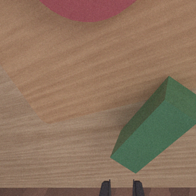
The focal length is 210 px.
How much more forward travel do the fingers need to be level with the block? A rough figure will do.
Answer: 6 cm.
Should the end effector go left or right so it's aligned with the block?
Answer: Right.
